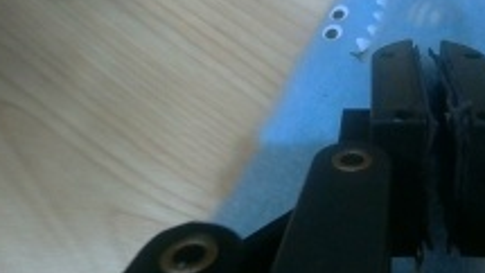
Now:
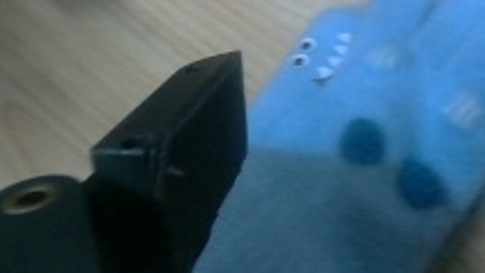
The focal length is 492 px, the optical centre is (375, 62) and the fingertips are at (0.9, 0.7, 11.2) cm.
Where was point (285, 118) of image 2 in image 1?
[322, 103]
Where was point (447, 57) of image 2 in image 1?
out of view
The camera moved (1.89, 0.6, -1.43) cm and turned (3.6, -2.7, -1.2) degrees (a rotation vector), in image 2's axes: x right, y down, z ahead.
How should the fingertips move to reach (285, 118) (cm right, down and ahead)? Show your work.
In image 1: (322, 103)
Lens distortion: small
Without the rotation = (322, 103) rotated by (-3.6, 2.7, 1.2) degrees = (344, 133)
Disparity in x = 344 - 285 = 59 px
Pixels from centre = 344 - 375 = -31 px
Depth = (focal length × move right - pixels from centre × move ahead) / disparity = (492 × 1.89 - (-31) × (-1.43)) / 59 = (929.88 - 44.33) / 59 = 885.55 / 59 = 15.0 cm
Right of the camera = (x - centre x) × depth / focal length = (285 - 375) × 15.0 / 492 = -2.7 cm
Down from the camera = (y - centre y) × depth / focal length = (118 - 62) × 15.0 / 492 = 1.7 cm
From the fingertips = (right, down, depth) - fingertips = (-2.7, 1.7, 15.0) - (0.9, 0.7, 11.2) = (-3.6, 1.0, 3.8) cm
Between the fingers? no
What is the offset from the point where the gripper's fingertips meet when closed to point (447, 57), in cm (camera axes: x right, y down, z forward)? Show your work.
In image 1: out of view, so can't triangulate
Depth by eye ≈ 15.6 cm
Right of the camera = (x - centre x) × depth / focal length = (447 - 375) × 15.6 / 492 = 2.3 cm
Down from the camera = (y - centre y) × depth / focal length = (57 - 62) × 15.6 / 492 = -0.2 cm
From the fingertips = (right, down, depth) - fingertips = (2.3, -0.2, 15.6) - (0.9, 0.7, 11.2) = (1.4, -0.9, 4.4) cm
Between the fingers? no
